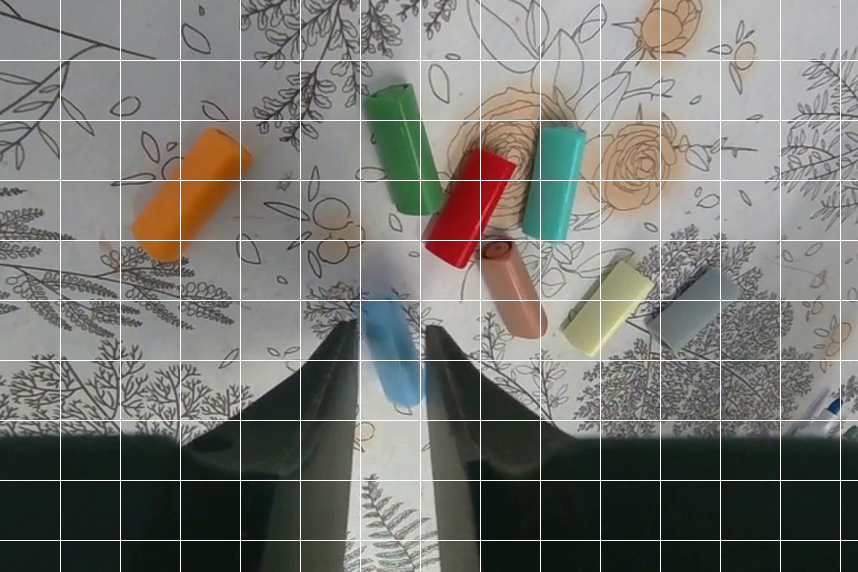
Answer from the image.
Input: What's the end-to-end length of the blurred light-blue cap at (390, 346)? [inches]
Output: approx. 1.3 inches
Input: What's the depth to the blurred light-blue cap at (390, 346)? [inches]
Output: approx. 5.8 inches
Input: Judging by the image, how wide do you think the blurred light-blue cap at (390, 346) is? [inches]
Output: approx. 0.5 inches
